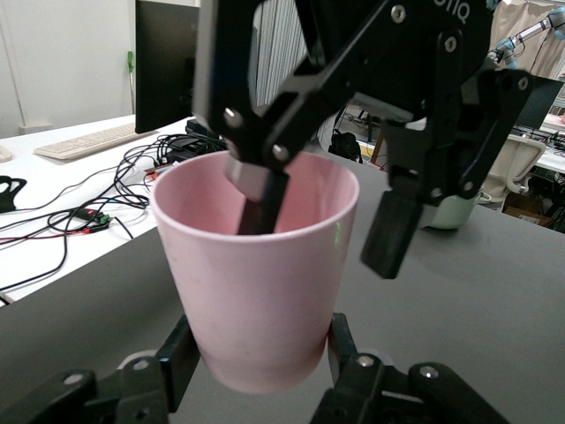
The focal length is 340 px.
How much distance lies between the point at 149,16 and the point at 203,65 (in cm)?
85.8

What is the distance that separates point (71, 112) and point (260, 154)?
2.63 meters

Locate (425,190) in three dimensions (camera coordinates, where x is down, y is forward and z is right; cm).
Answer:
(-1.3, 17.4, 7.2)

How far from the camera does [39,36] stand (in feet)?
6.39

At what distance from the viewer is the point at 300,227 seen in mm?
156

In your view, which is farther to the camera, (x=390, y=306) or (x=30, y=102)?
(x=30, y=102)

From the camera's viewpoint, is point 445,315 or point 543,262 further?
point 543,262

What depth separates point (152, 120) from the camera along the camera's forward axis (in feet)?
3.08

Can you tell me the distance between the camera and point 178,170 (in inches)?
5.21

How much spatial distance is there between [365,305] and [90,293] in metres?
0.53

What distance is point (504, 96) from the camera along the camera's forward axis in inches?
6.51

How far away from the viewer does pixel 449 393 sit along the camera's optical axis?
9.6cm

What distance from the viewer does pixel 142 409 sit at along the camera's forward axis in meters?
0.09

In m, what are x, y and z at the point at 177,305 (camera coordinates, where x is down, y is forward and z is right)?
(0.163, 0.622, -0.196)

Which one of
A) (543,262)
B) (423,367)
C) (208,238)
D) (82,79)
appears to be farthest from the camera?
(82,79)

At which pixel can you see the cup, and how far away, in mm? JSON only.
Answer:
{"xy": [256, 291], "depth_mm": 97}

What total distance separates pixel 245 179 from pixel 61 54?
8.412 ft

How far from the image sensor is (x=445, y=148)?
16.4 centimetres
